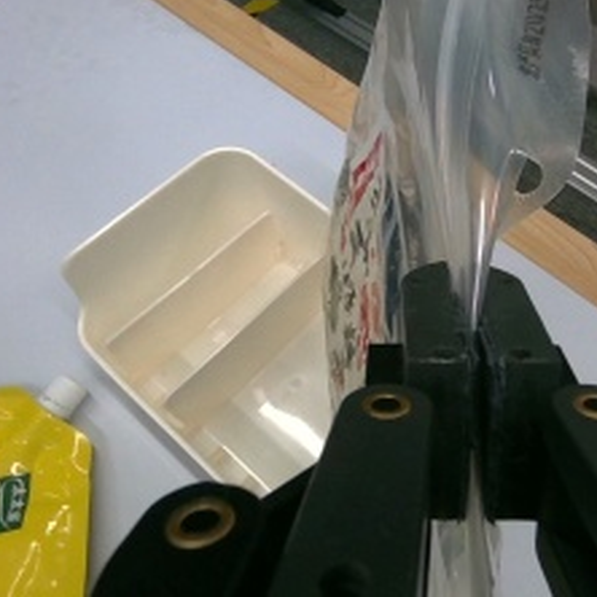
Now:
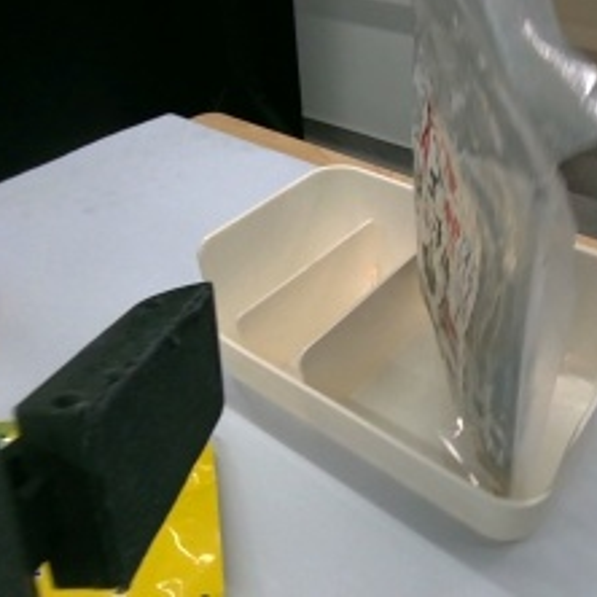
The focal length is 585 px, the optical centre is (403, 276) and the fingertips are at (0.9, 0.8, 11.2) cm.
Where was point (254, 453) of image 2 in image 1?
[129, 444]
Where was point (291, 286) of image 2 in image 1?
[168, 302]
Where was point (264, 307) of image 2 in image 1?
[136, 330]
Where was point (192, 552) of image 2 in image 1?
[47, 577]
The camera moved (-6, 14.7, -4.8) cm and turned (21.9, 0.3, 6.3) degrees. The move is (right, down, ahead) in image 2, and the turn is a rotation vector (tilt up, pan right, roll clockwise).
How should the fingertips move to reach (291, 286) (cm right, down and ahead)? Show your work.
Same point in image 1: (168, 302)
Lens distortion: small
Without the rotation = (168, 302) rotated by (-21.9, -0.3, -6.3) degrees = (157, 572)
Shift in y = 572 - 286 = 286 px
Pixels from centre = 572 - 276 = 296 px
Depth = (focal length × move down - pixels from centre × move ahead) / shift = (585 × 14.7 - 296 × (-4.8)) / 286 = (8599.5 - (-1420.8)) / 286 = 10020.3 / 286 = 35.0 cm
Right of the camera = (x - centre x) × depth / focal length = (291 - 403) × 35.0 / 585 = -6.7 cm
Down from the camera = (y - centre y) × depth / focal length = (286 - 276) × 35.0 / 585 = 0.6 cm
Offset = (right, down, depth) - fingertips = (-6.7, 0.6, 35.0) - (0.9, 0.8, 11.2) = (-7.6, -0.2, 23.8) cm
Between the fingers? no
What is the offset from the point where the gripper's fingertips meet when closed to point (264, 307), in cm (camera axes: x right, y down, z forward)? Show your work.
Same point in image 1: (136, 330)
Lens distortion: small
Without the rotation = (136, 330) rotated by (-21.9, -0.3, -6.3) degrees = (119, 612)
Shift in y = 612 - 307 = 305 px
Pixels from centre = 612 - 276 = 336 px
Depth = (focal length × move down - pixels from centre × move ahead) / shift = (585 × 14.7 - 336 × (-4.8)) / 305 = (8599.5 - (-1612.8)) / 305 = 10212.3 / 305 = 33.5 cm
Right of the camera = (x - centre x) × depth / focal length = (264 - 403) × 33.5 / 585 = -8.0 cm
Down from the camera = (y - centre y) × depth / focal length = (307 - 276) × 33.5 / 585 = 1.8 cm
Offset = (right, down, depth) - fingertips = (-8.0, 1.8, 33.5) - (0.9, 0.8, 11.2) = (-8.9, 1.0, 22.3) cm
Between the fingers? no
